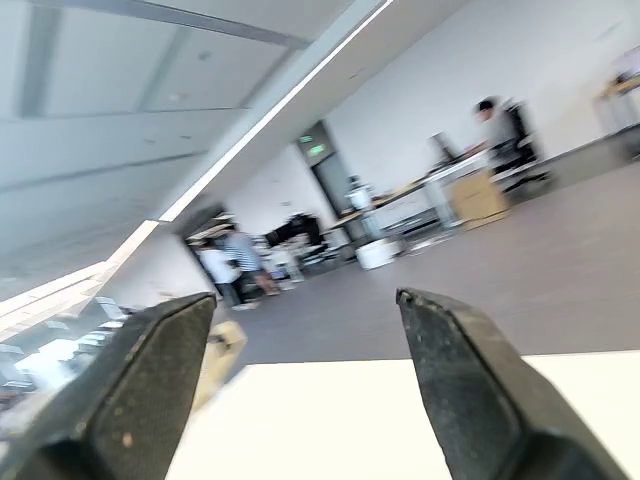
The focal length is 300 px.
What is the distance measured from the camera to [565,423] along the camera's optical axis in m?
0.05

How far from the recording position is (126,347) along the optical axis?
0.06 metres

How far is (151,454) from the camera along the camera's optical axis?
63 millimetres

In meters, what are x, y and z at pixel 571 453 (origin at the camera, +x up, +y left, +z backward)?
(-0.028, -0.039, -0.046)

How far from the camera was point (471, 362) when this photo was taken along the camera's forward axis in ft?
0.20

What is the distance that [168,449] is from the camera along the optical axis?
0.07 metres

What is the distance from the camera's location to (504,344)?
0.06 meters

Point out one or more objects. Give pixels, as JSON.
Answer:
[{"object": "green sign", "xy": [318, 150]}]

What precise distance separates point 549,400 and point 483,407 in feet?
0.04

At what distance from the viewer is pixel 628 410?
0.28 metres

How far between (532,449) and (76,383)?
0.267 feet

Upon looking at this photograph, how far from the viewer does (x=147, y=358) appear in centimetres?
6.3

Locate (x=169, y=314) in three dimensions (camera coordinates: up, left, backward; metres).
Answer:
(-0.011, 0.035, -0.073)

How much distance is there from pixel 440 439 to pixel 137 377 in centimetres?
7.1
